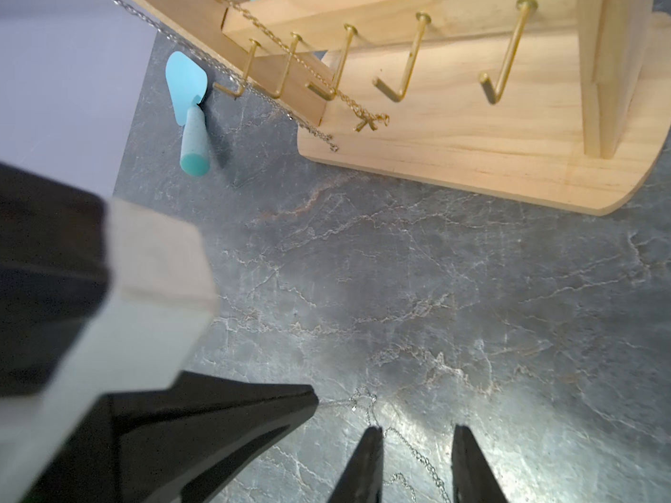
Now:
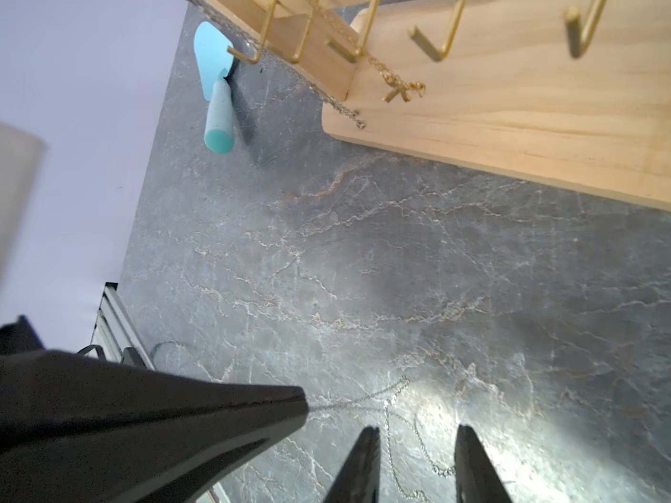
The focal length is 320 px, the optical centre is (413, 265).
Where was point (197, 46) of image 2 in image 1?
[169, 74]
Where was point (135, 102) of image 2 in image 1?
[100, 128]
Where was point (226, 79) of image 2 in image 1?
[199, 105]
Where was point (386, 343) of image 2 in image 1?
[363, 343]
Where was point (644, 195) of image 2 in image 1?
[566, 201]
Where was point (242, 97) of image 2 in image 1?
[216, 123]
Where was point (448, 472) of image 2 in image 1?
[424, 452]
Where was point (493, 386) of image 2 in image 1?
[458, 371]
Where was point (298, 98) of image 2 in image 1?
[273, 124]
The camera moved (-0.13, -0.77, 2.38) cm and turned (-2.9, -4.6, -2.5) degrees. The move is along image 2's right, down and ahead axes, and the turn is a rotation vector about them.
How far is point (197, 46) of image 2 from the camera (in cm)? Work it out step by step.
Match in image 1: (169, 74)
Lens distortion: small, but non-square pixels can throw off triangulation
Depth ~ 40.0 cm
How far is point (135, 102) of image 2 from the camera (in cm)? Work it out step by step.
Match in image 1: (100, 128)
Lens distortion: small, but non-square pixels can throw off triangulation
Depth ~ 53.3 cm
